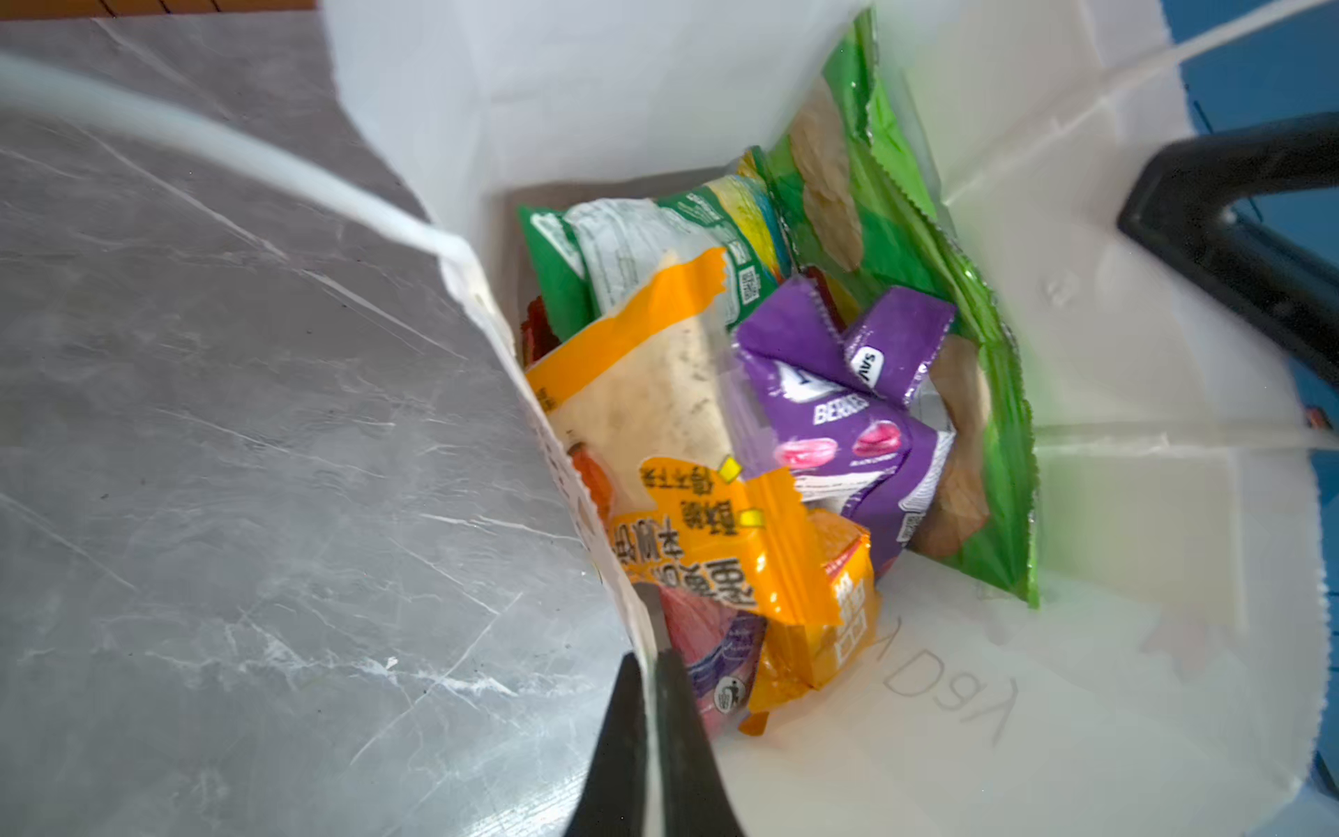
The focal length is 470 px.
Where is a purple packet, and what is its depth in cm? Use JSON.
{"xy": [895, 338], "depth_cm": 15.1}
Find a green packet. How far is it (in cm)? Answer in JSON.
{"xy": [839, 172], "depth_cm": 15.7}
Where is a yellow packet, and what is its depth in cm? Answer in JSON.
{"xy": [713, 533], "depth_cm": 10.6}
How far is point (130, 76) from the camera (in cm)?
36.1
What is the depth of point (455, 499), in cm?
35.0
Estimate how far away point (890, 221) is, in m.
0.150
